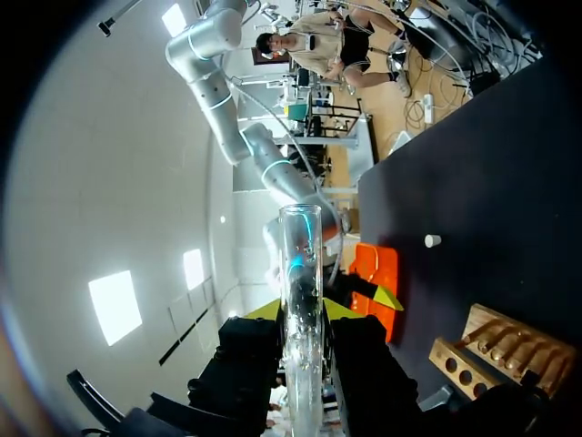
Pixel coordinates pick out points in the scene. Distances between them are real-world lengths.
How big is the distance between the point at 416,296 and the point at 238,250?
17.256ft

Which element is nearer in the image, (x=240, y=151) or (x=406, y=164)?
(x=406, y=164)

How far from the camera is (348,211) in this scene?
2.33 meters

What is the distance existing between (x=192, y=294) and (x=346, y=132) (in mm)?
3654

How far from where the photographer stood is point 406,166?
0.37m

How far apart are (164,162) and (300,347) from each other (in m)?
2.86

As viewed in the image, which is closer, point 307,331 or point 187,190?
point 307,331

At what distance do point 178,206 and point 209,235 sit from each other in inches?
45.93

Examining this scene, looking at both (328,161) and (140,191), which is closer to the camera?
(140,191)

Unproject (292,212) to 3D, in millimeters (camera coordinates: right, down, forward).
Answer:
(-4, -8, 98)

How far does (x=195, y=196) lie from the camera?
3.13 metres

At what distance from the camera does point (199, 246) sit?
3.23m

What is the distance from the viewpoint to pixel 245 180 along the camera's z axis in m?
5.28

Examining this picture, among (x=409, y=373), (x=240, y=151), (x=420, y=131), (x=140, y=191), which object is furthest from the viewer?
(x=140, y=191)

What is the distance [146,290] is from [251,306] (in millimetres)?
3961

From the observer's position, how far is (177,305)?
218.1 centimetres

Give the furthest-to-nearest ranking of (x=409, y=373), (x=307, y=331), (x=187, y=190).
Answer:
(x=187, y=190), (x=409, y=373), (x=307, y=331)

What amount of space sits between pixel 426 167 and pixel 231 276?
502.7cm

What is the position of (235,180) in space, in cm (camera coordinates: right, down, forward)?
(-186.3, -136.2, 525.4)

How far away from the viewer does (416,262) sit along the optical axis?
14.02 inches

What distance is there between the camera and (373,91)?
173.1 centimetres

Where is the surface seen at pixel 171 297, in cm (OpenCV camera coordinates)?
(-174.3, 93.6, 206.5)

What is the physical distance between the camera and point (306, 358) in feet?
0.31
